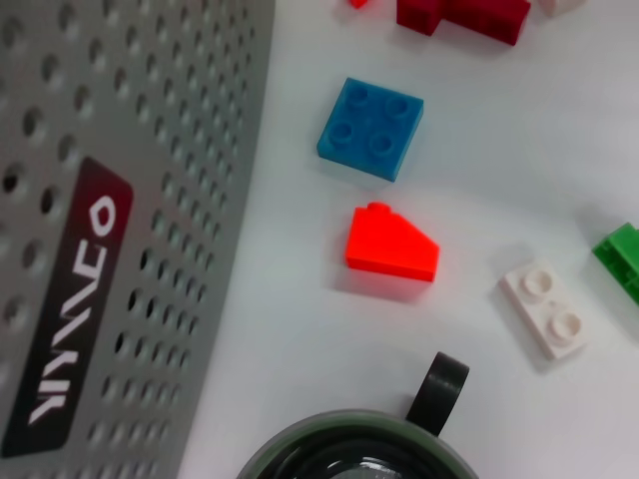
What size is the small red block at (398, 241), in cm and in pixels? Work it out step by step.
True size ≈ 3.1 cm
Edge pixels: (350, 232), (438, 249)
Apparent size = √((438 − 350)² + (249 − 232)²) = 90 px
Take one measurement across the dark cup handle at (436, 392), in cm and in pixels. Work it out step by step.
True size ≈ 1.0 cm
Edge pixels: (421, 385), (455, 402)
Apparent size = √((455 − 421)² + (402 − 385)²) = 38 px
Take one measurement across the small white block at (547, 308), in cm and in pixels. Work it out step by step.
True size ≈ 1.6 cm
Edge pixels: (527, 322), (568, 294)
Apparent size = √((568 − 527)² + (322 − 294)²) = 50 px
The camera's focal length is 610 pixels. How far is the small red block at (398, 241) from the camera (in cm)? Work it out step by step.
Distance = focal length × true size ÷ apparent size = 610 × 3.1 ÷ 90 = 21.0 cm
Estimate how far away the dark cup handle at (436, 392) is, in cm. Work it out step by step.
Distance = focal length × true size ÷ apparent size = 610 × 1.0 ÷ 38 = 16.1 cm
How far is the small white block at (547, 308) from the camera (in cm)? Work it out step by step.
Distance = focal length × true size ÷ apparent size = 610 × 1.6 ÷ 50 = 19.5 cm
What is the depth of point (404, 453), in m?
0.161
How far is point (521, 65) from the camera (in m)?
0.239
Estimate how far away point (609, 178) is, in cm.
22.2
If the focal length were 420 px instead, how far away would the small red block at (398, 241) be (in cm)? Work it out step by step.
Distance = focal length × true size ÷ apparent size = 420 × 3.1 ÷ 90 = 14.5 cm
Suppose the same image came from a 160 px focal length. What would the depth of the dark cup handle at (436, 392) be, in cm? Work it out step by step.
Distance = focal length × true size ÷ apparent size = 160 × 1.0 ÷ 38 = 4.2 cm
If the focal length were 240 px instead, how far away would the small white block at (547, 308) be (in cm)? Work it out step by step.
Distance = focal length × true size ÷ apparent size = 240 × 1.6 ÷ 50 = 7.7 cm
